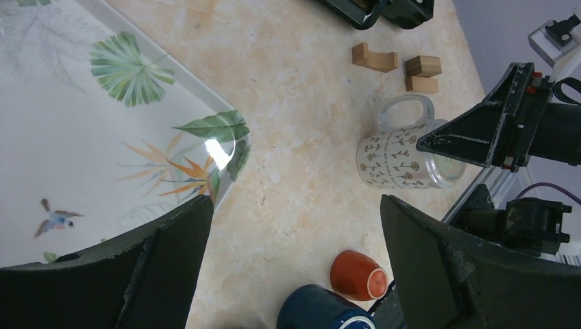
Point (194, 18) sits 32.6 cm from the camera.
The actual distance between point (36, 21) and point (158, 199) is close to 18.0 cm.
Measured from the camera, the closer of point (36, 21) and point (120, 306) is point (120, 306).
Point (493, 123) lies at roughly 28.9 cm from the camera.
